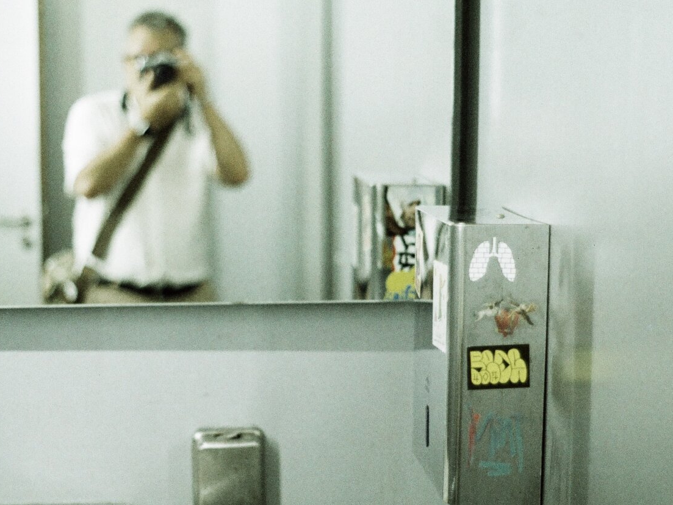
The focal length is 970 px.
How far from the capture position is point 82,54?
1148 millimetres

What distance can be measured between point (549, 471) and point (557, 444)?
0.13 feet

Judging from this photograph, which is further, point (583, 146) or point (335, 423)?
point (335, 423)

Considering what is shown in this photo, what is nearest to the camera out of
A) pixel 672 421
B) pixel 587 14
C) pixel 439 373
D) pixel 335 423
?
pixel 672 421

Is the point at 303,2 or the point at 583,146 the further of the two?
the point at 303,2

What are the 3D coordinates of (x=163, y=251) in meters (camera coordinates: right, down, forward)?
(-0.21, 0.00, 1.19)

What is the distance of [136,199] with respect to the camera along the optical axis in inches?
46.1

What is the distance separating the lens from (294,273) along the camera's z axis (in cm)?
120

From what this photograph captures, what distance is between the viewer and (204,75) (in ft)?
3.84

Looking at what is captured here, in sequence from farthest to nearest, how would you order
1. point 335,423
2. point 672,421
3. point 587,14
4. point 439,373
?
1. point 335,423
2. point 439,373
3. point 587,14
4. point 672,421

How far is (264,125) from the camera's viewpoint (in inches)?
46.4

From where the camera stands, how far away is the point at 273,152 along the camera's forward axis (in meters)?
1.18

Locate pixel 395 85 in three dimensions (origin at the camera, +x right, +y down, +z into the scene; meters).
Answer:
(0.07, -0.20, 1.20)

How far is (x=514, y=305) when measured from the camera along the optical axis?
97 cm

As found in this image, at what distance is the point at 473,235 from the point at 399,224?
0.26 metres

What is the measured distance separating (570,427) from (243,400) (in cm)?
45

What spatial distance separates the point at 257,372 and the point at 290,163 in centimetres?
27

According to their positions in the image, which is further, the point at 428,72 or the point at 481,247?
the point at 428,72

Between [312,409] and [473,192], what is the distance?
0.34m

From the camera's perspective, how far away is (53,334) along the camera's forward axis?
1.21 meters

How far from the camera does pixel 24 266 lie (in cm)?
117

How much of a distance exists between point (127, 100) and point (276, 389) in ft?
1.32

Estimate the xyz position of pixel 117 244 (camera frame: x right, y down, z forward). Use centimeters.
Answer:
(-27, -1, 118)
